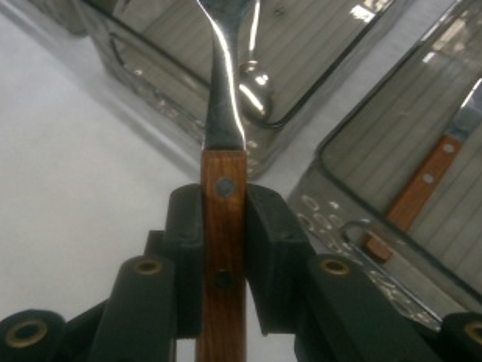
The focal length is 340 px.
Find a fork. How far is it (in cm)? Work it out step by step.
Location: (223, 228)
Opposite edges: (200, 187), (246, 188)
Span in the image = √((246 − 200)² + (188 − 187)²) = 46 px
Physical span ≈ 1.1 cm
Depth = focal length × physical span ÷ span in the image = 340 × 1.1 ÷ 46 = 8.1 cm
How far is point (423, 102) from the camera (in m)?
0.24
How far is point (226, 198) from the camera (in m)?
0.09
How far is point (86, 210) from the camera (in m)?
0.23
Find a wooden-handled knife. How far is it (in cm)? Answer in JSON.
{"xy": [448, 157], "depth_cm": 21.6}
